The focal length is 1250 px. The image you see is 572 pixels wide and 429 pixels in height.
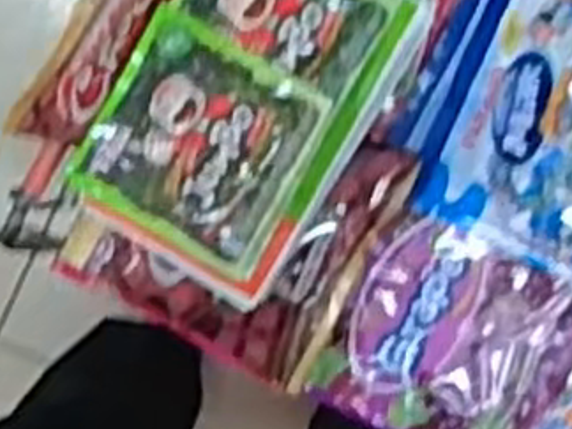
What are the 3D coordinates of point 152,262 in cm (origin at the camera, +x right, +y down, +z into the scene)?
(-8.1, 2.9, 77.3)

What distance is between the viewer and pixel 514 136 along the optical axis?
2.536ft

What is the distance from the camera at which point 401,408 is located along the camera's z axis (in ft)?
2.588

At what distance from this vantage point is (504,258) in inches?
30.58

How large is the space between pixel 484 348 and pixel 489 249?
6.6 centimetres

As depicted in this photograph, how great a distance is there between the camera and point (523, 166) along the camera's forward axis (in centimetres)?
77.2

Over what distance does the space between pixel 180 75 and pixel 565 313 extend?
0.932 ft

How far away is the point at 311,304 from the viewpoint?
0.769 metres

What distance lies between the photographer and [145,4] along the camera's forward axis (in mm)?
726

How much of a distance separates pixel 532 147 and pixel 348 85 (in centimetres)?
12.6

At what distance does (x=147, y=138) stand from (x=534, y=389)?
295mm

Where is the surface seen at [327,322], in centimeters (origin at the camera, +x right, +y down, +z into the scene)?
(2.6, 6.7, 77.3)

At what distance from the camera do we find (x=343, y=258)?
76.7cm

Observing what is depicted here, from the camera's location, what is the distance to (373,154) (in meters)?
0.758

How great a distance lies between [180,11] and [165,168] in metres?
0.093

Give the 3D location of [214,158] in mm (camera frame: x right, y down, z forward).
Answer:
(-42, -33, 736)

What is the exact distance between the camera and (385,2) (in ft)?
2.405

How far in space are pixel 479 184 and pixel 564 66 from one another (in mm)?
96
